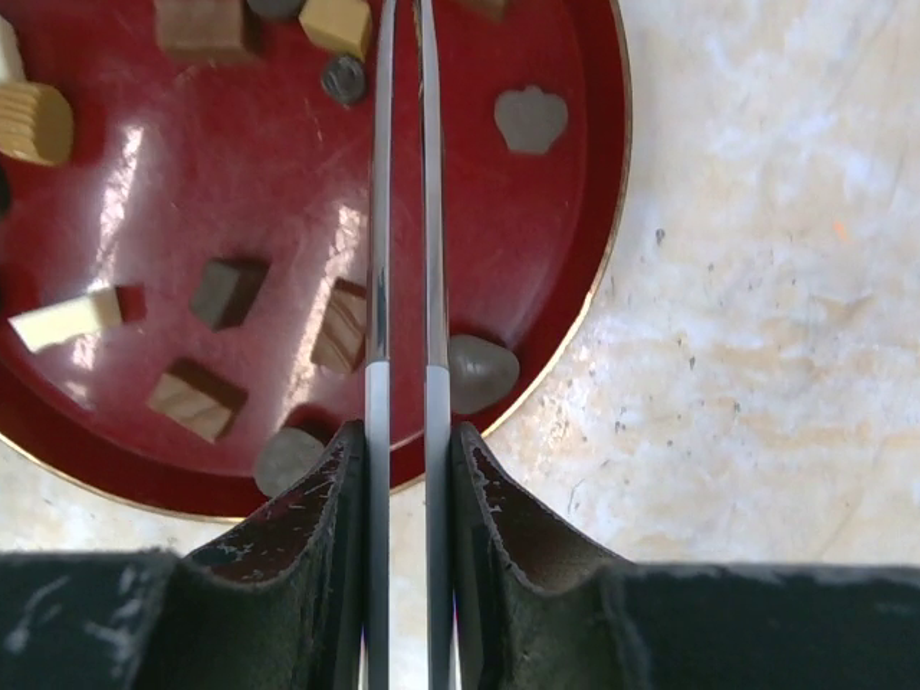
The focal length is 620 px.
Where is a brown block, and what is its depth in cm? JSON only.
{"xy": [194, 398], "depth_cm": 25.7}
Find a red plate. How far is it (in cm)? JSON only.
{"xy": [220, 168], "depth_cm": 25.2}
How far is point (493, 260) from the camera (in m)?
0.258
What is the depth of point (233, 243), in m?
0.258
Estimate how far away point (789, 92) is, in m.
0.246
